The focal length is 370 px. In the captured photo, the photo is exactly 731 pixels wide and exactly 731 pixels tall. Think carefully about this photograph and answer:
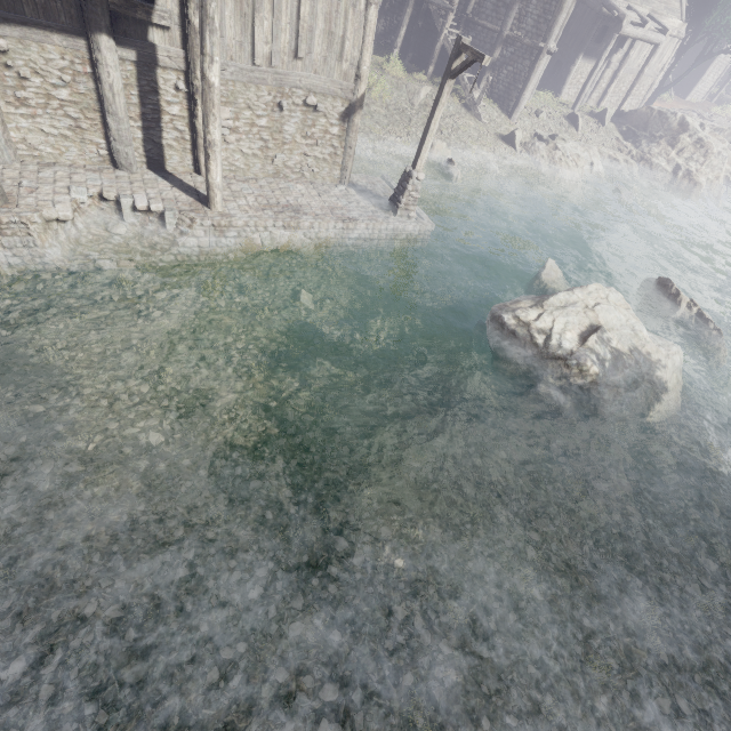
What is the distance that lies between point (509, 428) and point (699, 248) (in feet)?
71.8

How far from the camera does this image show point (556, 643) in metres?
6.20

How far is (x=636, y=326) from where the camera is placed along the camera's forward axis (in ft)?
37.9

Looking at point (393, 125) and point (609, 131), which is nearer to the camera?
point (393, 125)

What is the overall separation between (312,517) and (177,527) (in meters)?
2.27

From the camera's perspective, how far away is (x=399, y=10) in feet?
72.3

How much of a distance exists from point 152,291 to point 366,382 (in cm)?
600

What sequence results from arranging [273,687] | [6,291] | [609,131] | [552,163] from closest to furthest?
1. [273,687]
2. [6,291]
3. [552,163]
4. [609,131]

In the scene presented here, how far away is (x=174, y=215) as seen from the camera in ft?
32.0

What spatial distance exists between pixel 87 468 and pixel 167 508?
1636 mm

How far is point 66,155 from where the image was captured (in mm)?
9828

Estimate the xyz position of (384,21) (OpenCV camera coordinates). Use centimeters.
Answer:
(117, -2132, 2262)

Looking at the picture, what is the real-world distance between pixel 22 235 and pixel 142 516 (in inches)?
282

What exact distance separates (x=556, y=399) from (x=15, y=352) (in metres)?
12.6

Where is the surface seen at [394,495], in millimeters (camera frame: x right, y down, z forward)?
(594, 2642, 7449)

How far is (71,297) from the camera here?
8.74m

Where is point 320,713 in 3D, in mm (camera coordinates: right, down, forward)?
(-619, 4773, 5016)

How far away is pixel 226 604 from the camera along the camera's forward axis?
5629 millimetres

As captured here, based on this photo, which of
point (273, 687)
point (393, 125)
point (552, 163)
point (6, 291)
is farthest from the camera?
point (552, 163)

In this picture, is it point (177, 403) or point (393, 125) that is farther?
point (393, 125)

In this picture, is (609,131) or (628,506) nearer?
(628,506)

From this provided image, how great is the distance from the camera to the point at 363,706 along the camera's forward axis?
16.9 ft

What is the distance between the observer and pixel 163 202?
9984 millimetres
